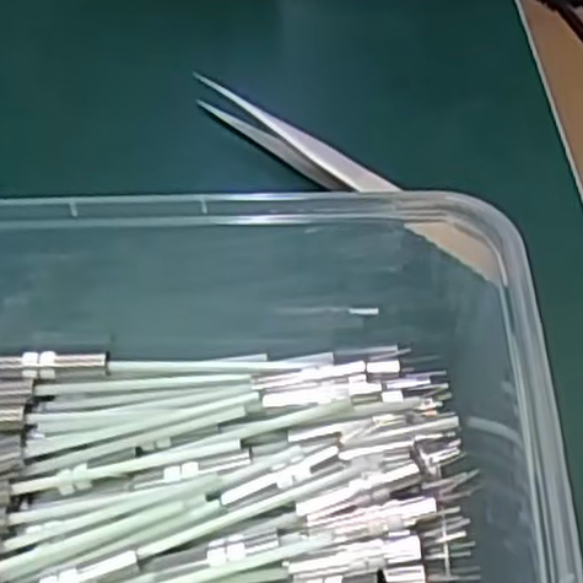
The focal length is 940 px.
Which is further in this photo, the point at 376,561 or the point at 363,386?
the point at 363,386

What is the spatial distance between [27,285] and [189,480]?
0.075m

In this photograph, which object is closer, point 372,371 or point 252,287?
point 372,371

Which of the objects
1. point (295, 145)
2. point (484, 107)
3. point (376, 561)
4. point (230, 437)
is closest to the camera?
point (376, 561)

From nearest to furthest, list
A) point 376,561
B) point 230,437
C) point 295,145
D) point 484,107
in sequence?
point 376,561 → point 230,437 → point 295,145 → point 484,107

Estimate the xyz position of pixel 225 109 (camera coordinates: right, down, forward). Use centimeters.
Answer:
(-2.2, -6.2, 32.0)

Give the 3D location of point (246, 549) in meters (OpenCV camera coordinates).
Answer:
(-0.010, 0.055, 0.202)

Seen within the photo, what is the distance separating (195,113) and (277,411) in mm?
142

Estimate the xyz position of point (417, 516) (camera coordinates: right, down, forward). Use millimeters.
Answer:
(27, 48, 201)

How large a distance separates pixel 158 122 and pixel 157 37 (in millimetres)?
50

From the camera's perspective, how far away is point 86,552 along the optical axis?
0.688 feet

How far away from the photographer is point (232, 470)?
21.7cm

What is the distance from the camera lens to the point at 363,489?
0.682 feet

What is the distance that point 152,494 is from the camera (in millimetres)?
218

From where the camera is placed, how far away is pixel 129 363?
0.235 meters

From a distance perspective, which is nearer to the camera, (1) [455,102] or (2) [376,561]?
(2) [376,561]

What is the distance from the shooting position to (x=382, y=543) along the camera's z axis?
19.9 centimetres

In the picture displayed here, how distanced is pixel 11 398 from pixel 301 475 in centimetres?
7.5

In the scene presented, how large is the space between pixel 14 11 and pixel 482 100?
0.643 feet

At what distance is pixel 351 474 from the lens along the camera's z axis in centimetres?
21.1

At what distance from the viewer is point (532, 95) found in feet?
1.096

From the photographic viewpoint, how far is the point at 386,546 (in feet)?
0.650
